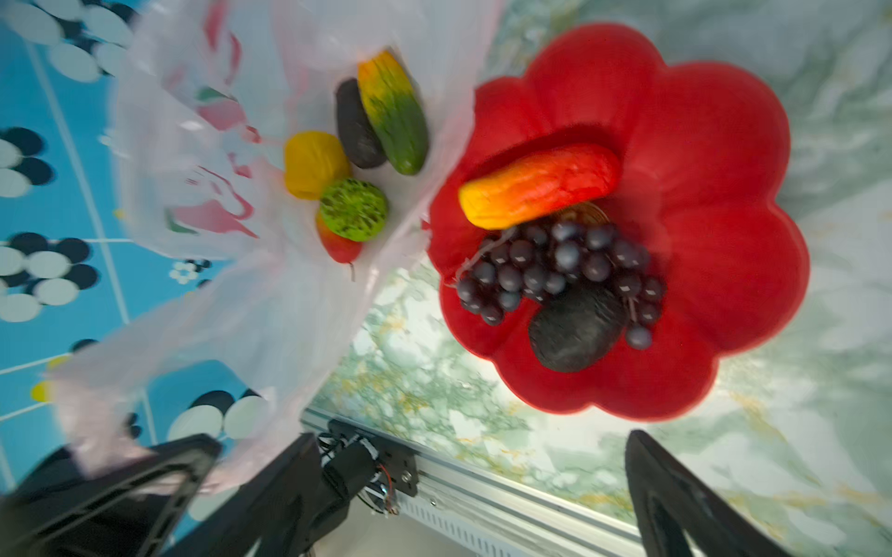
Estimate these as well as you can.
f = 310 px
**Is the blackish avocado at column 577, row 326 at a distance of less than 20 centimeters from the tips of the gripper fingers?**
yes

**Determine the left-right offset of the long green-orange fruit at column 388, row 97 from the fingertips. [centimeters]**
left: 7.2 centimeters

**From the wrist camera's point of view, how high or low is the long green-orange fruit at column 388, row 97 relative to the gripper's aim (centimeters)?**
up: 9.5 centimeters

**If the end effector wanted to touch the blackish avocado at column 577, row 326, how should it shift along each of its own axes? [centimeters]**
right: 7.8 centimeters, down: 4.0 centimeters, forward: 11.8 centimeters

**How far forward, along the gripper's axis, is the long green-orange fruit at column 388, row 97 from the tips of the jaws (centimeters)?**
26.3 centimeters

